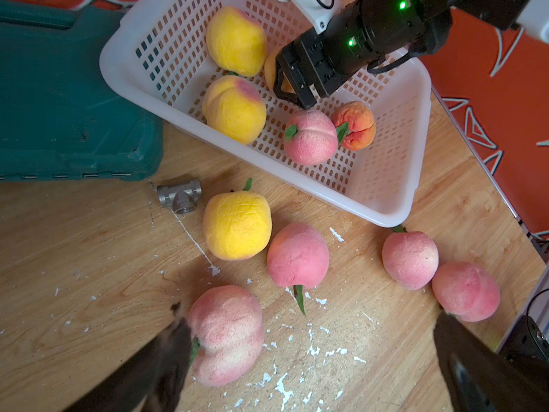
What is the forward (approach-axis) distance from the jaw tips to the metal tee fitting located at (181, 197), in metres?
0.19 m
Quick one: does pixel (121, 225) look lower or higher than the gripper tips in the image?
Higher
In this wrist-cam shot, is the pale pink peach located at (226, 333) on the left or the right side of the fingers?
Left
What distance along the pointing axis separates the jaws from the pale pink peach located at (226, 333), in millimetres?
79 mm
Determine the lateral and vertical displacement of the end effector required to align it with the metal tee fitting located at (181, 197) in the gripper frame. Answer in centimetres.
Left: 15 cm, down: 4 cm
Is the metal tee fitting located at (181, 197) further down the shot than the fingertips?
No
